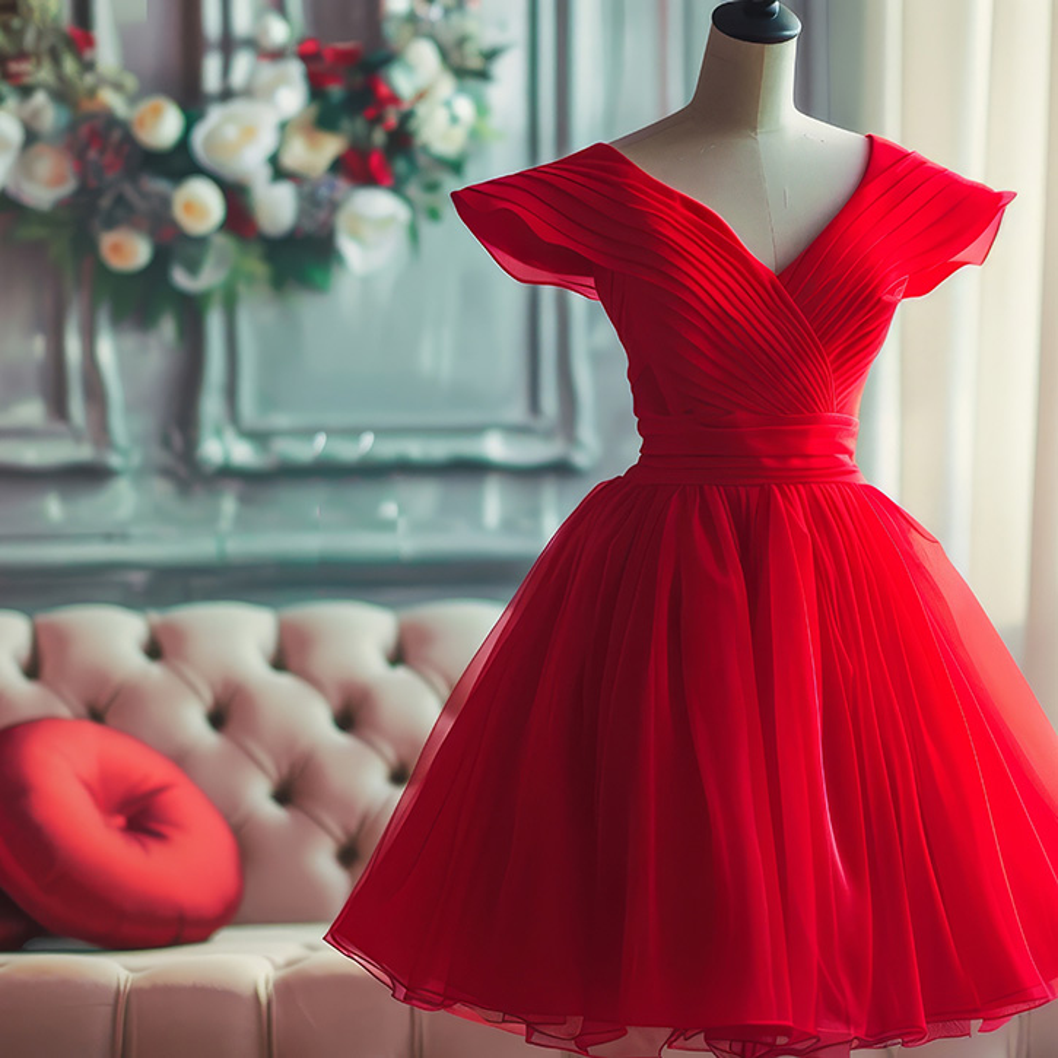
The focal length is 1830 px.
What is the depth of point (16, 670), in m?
2.745
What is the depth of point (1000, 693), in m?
1.835
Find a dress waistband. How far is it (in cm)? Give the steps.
Pixel: (747, 450)
Edge pixels: (639, 453), (855, 444)
Span in the image = √((855 − 639)² + (453 − 444)²) = 216 px
Real span ≈ 21.0 cm
Depth = focal length × real span ÷ span in the image = 1830 × 21.0 ÷ 216 = 177.9 cm
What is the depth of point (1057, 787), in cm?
181.4
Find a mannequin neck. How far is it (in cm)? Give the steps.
Pixel: (744, 85)
Edge pixels: (685, 108), (796, 72)
Span in the image = √((796 − 685)² + (108 − 72)²) = 117 px
Real span ≈ 11.9 cm
Depth = focal length × real span ÷ span in the image = 1830 × 11.9 ÷ 117 = 186.1 cm
